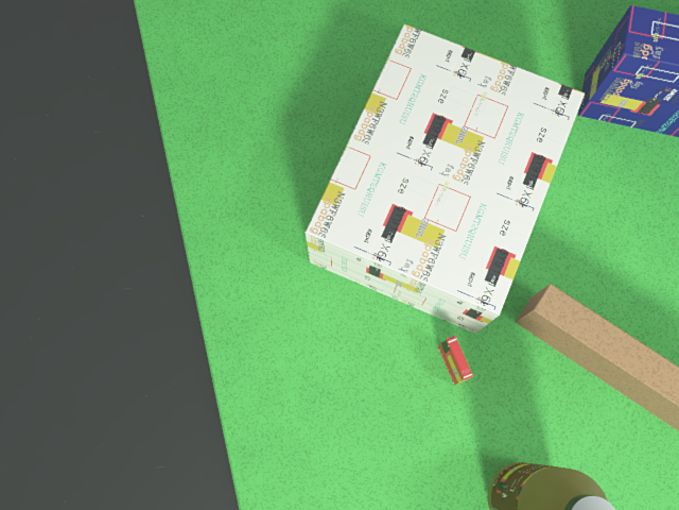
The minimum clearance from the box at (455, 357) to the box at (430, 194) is 1.9 centimetres.
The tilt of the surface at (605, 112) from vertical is 0 degrees.
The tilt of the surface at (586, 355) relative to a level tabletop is 90 degrees.
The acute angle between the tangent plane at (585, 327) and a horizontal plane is 0 degrees.
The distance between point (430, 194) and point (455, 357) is 13.2 centimetres.
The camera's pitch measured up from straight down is 15 degrees.
